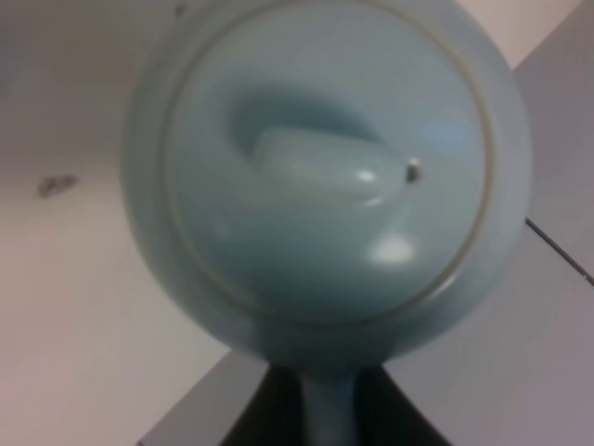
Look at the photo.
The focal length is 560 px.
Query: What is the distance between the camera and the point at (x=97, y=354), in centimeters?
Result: Around 27.5 cm.
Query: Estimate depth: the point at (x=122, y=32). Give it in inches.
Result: Roughly 6.2 in from the viewpoint.
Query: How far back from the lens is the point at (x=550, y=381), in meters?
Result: It's 0.393 m away.
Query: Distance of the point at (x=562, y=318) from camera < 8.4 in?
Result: No
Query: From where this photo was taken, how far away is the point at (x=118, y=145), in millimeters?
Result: Roughly 186 mm from the viewpoint.
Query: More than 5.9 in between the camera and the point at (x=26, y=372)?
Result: Yes
